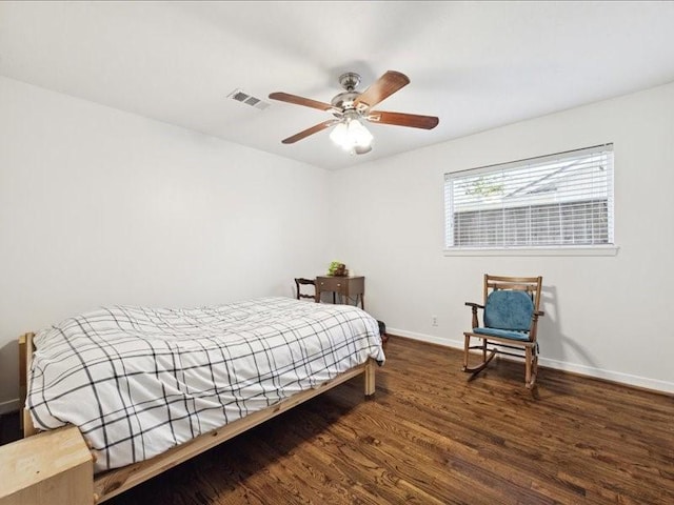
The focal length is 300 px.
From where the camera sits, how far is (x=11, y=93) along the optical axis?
2.33 meters

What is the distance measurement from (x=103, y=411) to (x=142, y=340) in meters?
0.41

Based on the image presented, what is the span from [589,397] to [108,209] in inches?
174

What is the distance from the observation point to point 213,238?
139 inches

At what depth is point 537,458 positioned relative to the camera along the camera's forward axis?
5.74 feet

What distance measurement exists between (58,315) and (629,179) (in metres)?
5.01

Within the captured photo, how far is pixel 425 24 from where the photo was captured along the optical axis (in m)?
1.80

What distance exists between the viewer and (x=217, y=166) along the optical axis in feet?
11.7

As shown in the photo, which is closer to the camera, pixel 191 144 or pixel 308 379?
pixel 308 379

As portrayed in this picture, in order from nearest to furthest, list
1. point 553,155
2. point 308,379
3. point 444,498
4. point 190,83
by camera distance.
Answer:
point 444,498
point 308,379
point 190,83
point 553,155

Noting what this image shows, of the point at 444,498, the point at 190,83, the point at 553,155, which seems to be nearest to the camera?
the point at 444,498

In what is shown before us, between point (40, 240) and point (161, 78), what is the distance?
1621mm

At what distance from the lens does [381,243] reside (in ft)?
14.4

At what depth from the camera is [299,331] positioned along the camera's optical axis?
2.07 meters

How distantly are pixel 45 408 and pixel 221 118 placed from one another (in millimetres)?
2724

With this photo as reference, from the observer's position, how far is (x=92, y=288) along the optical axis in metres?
2.69

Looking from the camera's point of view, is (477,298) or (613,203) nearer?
(613,203)

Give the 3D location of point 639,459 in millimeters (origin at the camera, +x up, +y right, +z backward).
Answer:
(-1180, 1726, -1732)

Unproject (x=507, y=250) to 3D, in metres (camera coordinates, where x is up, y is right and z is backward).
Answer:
(0.02, 1.85, -3.31)

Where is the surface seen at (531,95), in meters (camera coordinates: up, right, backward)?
(1.36, 1.68, -2.62)

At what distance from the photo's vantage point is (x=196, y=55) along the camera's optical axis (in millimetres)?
2078

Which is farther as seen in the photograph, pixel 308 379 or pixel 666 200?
pixel 666 200

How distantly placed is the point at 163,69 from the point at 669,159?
4042mm
